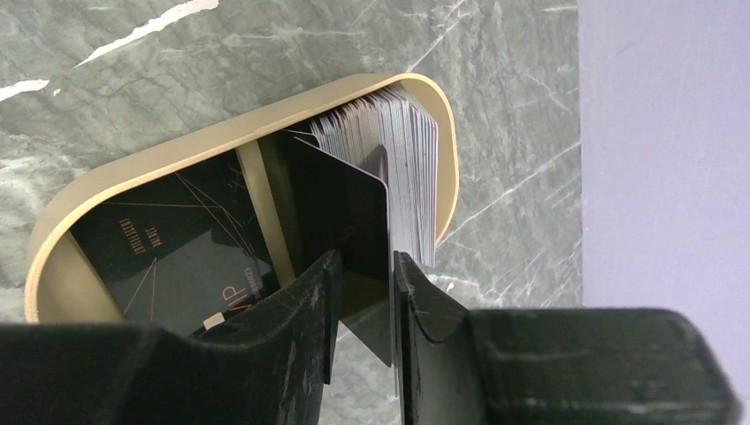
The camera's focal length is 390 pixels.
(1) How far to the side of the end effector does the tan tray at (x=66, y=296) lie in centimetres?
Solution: 10.7 cm left
